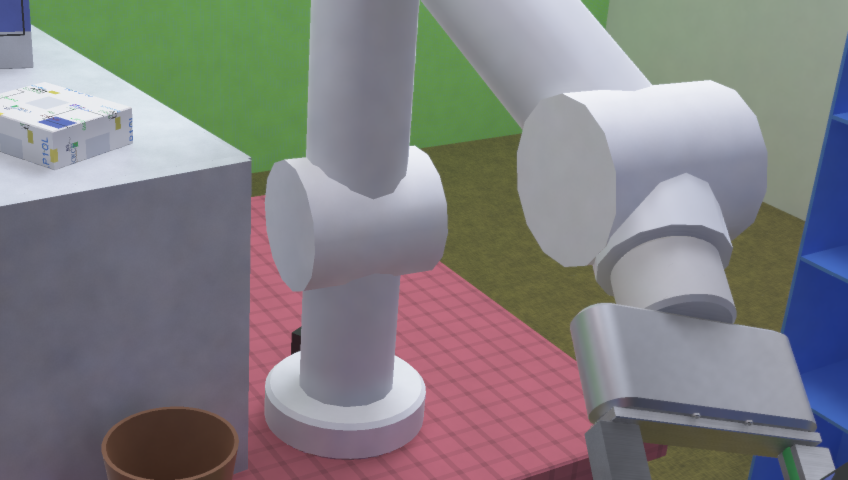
Question: Which of these is closer to the viewer: the spot at column 387, row 286 or the spot at column 123, row 314?
Answer: the spot at column 123, row 314

Question: How distant is the spot at column 227, row 135 from the box at column 61, row 125? Report lengths in mm.
Answer: approximately 2928 mm

Question: Which has more distance from the camera: the box at column 61, row 125 or the spot at column 308, row 390?
Answer: the spot at column 308, row 390

Question: Guess how far the spot at column 565, row 133 is from the lens. Report lengths in mm.
Answer: approximately 682 mm

Question: What distance separates the spot at column 197, row 321 from the spot at column 123, row 314? Report lengths in mm.
Answer: approximately 60 mm

Question: What's the depth to the spot at column 197, row 321? Report lengths in mm.
Answer: approximately 837 mm

Question: Where along the depth axis is the spot at column 227, row 135, counting from the camera? Report lengths in mm.
Answer: approximately 3665 mm

